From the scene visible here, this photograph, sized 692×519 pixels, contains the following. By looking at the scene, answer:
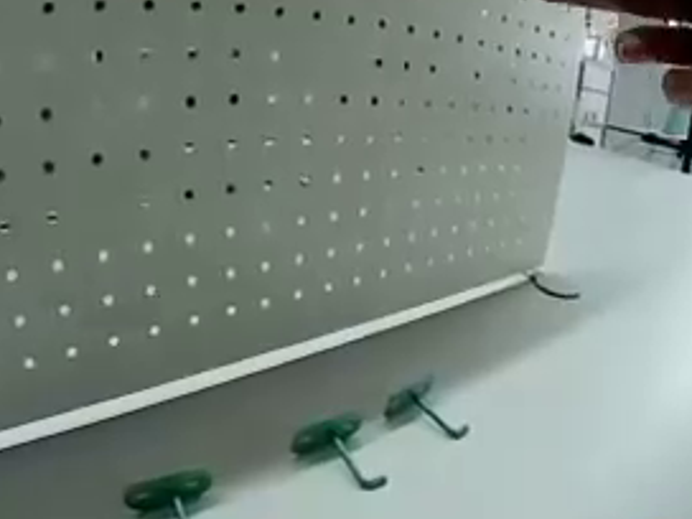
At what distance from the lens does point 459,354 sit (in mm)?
401

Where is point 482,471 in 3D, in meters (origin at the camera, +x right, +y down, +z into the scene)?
(0.076, 0.119, 0.279)

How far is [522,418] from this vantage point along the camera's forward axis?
0.33 meters

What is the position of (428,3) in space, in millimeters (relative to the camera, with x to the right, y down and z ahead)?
(56, -180, 345)

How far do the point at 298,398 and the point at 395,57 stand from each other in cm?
23.3

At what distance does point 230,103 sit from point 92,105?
0.08 m

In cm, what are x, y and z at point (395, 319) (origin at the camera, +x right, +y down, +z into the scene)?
(4.0, 4.9, 43.6)

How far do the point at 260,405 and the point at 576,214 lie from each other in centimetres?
70.2

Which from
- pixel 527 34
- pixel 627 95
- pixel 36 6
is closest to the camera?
pixel 36 6

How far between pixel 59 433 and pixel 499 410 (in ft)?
0.92

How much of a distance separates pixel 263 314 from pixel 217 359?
0.04 metres

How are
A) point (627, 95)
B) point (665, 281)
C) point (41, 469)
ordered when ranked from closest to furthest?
point (41, 469), point (665, 281), point (627, 95)

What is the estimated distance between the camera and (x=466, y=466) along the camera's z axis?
28.3 cm

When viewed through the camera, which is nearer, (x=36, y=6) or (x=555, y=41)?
(x=36, y=6)

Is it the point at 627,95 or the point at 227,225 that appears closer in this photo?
the point at 227,225

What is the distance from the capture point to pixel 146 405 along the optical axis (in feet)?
1.02

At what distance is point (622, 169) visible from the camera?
4.781ft

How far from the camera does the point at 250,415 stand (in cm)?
31.4

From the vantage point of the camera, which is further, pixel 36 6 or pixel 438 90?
pixel 438 90

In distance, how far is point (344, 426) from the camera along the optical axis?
0.28 meters

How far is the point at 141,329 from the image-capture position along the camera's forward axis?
29.7cm

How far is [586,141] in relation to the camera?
2052 millimetres

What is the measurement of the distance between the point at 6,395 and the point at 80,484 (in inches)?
2.60
